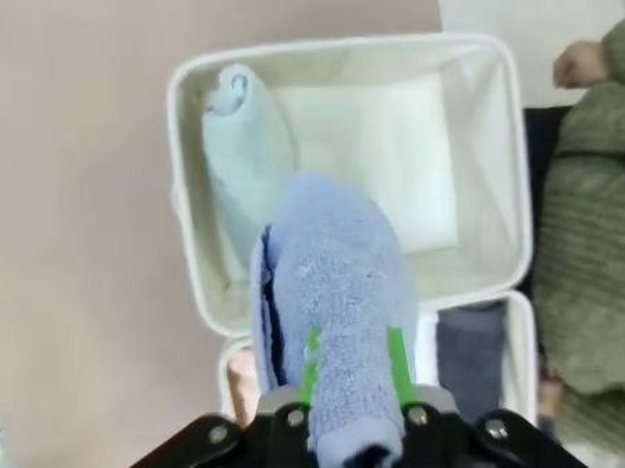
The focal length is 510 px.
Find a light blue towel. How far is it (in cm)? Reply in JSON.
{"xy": [247, 138], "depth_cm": 33.4}
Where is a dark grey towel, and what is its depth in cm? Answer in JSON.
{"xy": [472, 340], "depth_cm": 47.9}
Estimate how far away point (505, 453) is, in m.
0.091
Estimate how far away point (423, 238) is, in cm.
54.5
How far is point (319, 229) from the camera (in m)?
0.181
